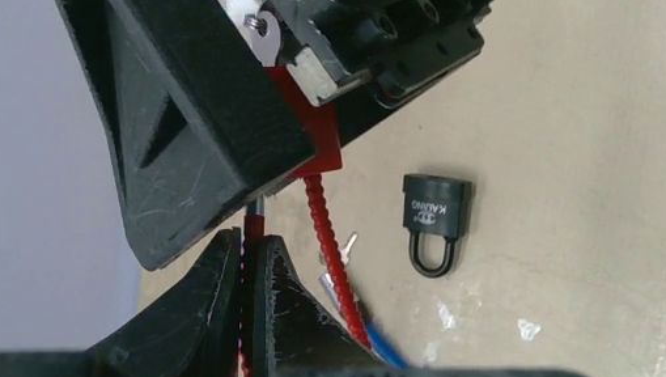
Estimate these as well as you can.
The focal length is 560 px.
distance camera the spot at pixel (616, 55)
A. 172.0 centimetres
B. 42.6 centimetres
C. 345.7 centimetres
D. 85.6 centimetres
B.
What's the camera depth reading for the spot at pixel (462, 4)?
A. 6.6 centimetres
B. 3.4 centimetres
C. 12.6 centimetres
C.
Camera distance of the spot at pixel (75, 156)?
A. 118.4 centimetres
B. 71.3 centimetres
B.
How distant is the spot at pixel (202, 318) from the spot at pixel (75, 156)?
A. 48.5 centimetres
B. 70.7 centimetres
C. 102.9 centimetres
B.
Which is further into the scene, the spot at pixel (599, 132) or the spot at pixel (107, 212)?
A. the spot at pixel (599, 132)
B. the spot at pixel (107, 212)
B.
How far away from the viewer does the spot at pixel (202, 318) sit?
A. 8.6 centimetres
B. 5.6 centimetres
C. 3.6 centimetres
A.
Does the spot at pixel (51, 265) fall at a range of less than 200 centimetres from the camera?
A. Yes
B. No
A.
The spot at pixel (462, 4) from the spot at pixel (51, 265), distance?
A. 72.9 centimetres
B. 130.1 centimetres
A.
